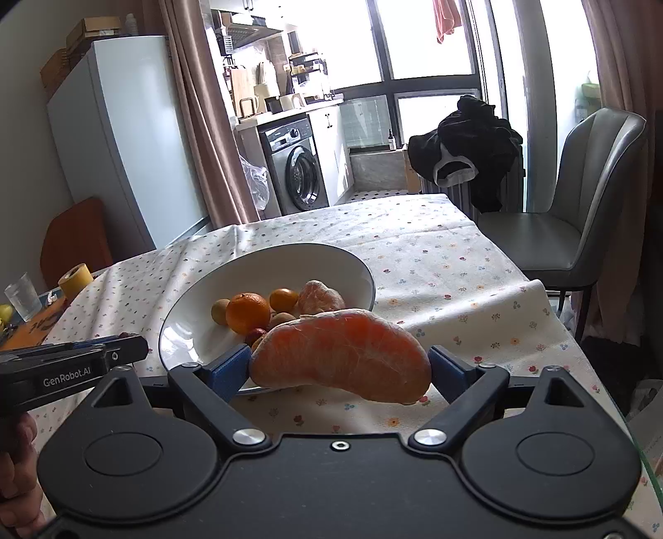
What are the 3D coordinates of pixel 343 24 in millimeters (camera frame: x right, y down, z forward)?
(33, -2261, 2142)

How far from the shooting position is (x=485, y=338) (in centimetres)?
22.6

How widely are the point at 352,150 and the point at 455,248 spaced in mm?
2724

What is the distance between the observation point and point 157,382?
80mm

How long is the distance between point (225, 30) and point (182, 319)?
68.97 inches

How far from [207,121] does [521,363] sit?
52.89 inches

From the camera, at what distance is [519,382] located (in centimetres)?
8.0

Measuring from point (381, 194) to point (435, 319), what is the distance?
2.57 metres

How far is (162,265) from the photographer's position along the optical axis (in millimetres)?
491

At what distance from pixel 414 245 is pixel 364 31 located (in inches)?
108.54

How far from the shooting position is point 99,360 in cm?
12.1

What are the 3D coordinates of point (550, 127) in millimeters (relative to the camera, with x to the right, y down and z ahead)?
(788, -544, 860)

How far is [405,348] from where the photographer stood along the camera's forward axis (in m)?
0.13

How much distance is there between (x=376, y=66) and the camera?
2.32m

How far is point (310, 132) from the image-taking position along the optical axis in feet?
6.69

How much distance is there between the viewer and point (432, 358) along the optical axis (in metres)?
0.12

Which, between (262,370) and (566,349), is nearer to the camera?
(262,370)

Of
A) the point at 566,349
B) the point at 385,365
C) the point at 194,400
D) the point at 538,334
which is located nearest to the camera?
the point at 194,400

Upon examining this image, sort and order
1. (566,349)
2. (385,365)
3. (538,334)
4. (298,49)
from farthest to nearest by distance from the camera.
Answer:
(298,49) > (538,334) > (566,349) > (385,365)

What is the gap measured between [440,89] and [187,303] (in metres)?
2.73

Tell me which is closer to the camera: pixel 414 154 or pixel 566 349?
pixel 566 349

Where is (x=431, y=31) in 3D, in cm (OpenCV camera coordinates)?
(76.6, -203.4, 192.4)

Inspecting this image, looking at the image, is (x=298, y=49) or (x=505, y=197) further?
(x=298, y=49)
